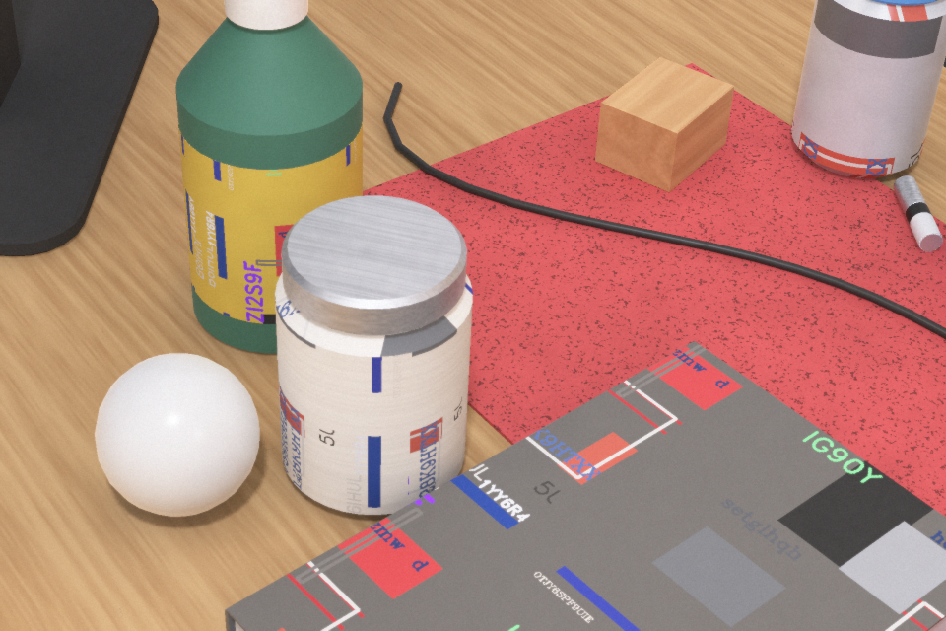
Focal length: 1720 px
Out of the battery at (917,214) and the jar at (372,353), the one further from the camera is the battery.
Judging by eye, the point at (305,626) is 54.5 cm from the camera.
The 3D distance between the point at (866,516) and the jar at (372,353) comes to 18.1 cm.
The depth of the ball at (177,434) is 57.3 cm.
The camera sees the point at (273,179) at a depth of 62.5 cm.
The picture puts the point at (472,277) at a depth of 72.1 cm.
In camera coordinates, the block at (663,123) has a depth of 75.8 cm.
